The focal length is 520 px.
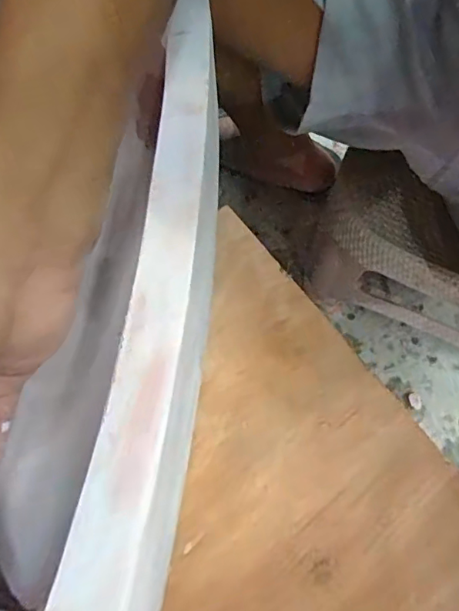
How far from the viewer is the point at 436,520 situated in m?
0.316

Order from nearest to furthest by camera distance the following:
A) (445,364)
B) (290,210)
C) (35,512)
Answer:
(35,512) < (445,364) < (290,210)

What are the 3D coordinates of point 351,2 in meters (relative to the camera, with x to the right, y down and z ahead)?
(0.096, -0.235, 0.353)

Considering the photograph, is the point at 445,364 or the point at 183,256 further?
the point at 445,364

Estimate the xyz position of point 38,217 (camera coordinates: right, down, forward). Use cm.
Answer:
(-7.3, -3.6, 19.8)

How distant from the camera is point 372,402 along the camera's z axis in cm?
33.8

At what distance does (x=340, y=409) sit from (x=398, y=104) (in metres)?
0.241

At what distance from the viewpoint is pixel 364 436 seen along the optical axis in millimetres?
332

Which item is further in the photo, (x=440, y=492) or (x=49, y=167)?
(x=440, y=492)

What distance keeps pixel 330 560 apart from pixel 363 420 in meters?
0.072

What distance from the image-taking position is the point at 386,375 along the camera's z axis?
605 mm

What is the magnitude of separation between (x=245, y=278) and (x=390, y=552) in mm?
172

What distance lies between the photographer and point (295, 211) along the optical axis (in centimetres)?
67.1

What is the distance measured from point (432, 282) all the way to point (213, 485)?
26.7 centimetres

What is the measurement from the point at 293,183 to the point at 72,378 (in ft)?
1.424

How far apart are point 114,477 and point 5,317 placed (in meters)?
0.069

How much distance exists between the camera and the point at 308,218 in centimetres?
66.8

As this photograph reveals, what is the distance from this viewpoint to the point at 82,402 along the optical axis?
29.9 cm

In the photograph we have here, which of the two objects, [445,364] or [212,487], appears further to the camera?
[445,364]

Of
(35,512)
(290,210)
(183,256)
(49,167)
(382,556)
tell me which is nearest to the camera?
(49,167)

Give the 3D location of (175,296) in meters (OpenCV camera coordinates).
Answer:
(-0.022, -0.007, 0.225)

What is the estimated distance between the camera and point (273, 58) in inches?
16.42

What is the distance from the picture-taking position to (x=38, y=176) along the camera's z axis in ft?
0.634
